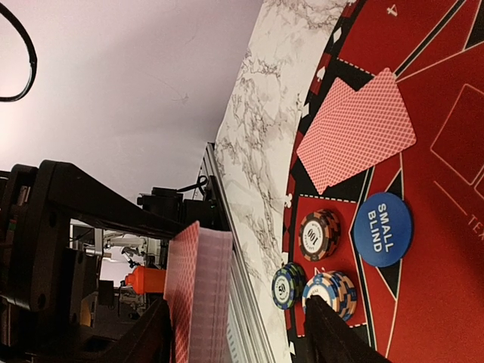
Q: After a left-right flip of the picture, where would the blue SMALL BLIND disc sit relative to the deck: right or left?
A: left
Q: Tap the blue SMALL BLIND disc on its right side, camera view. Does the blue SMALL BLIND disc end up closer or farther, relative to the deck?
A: closer
